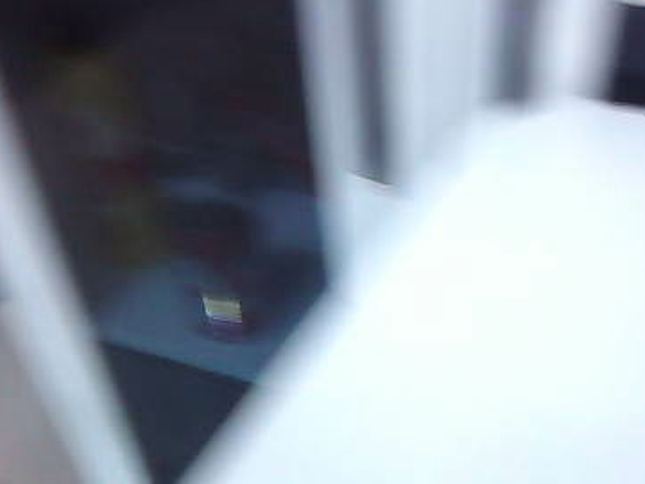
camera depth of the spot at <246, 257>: 62.1 centimetres.
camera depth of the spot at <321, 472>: 21.4 centimetres.
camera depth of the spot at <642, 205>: 29.4 centimetres.
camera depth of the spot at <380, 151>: 43.4 centimetres.
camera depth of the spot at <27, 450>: 128.0 centimetres.
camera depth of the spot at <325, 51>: 41.6 centimetres.
